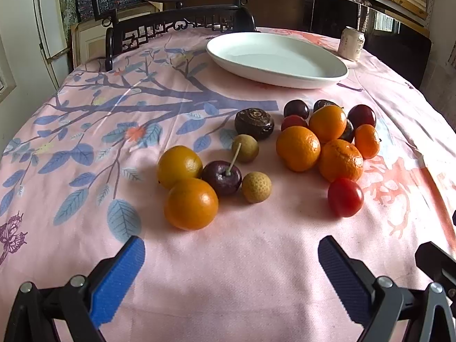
- Compute the depth of the dark plum in camera coordinates. Answer in inches. No need to be exact. Just the number.
= 6
- Tell me how wide the longan is. Answer in inches. No need to be exact. Just the number.
= 1
- Next: the red tomato or the white oval plate, which is closer to the camera?
= red tomato
